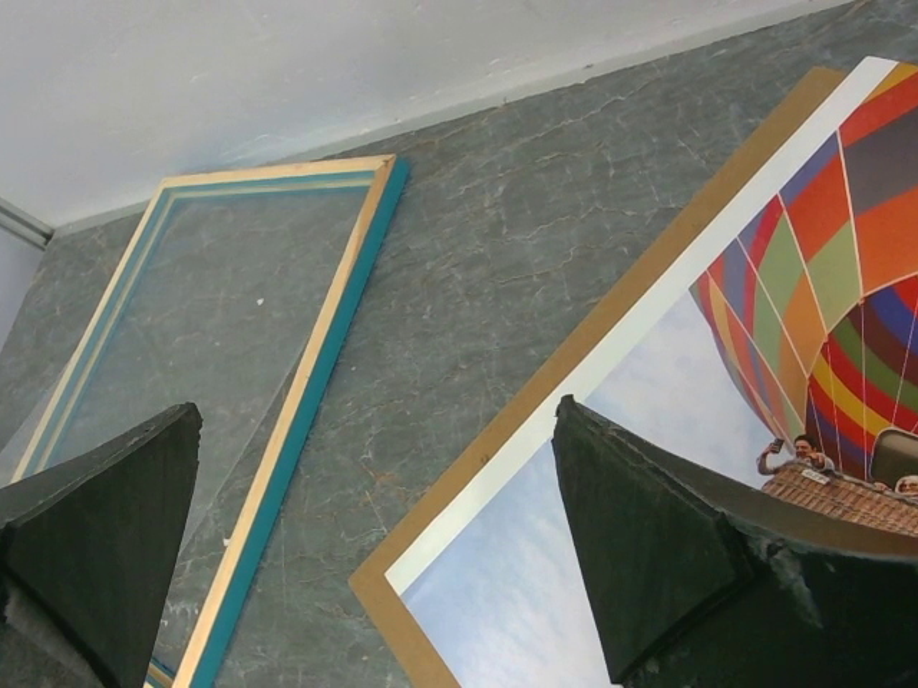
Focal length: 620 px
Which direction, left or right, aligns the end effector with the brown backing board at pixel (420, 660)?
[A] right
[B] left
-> A
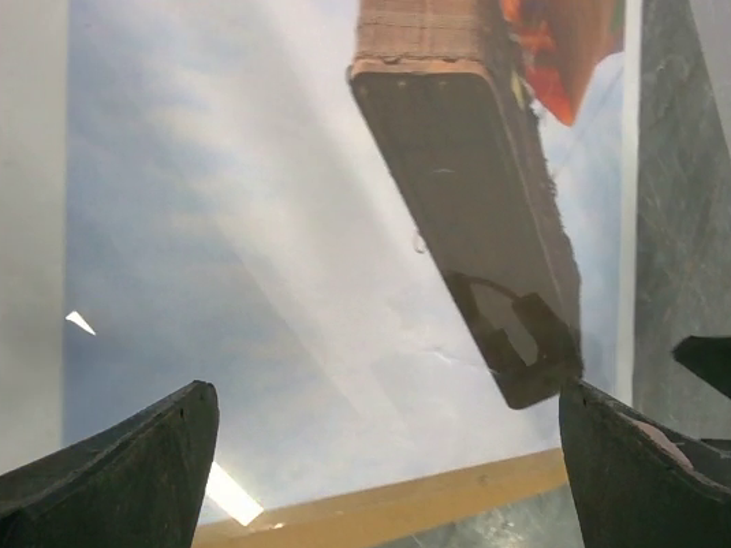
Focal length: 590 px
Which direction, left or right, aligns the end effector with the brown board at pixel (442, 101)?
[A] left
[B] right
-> B
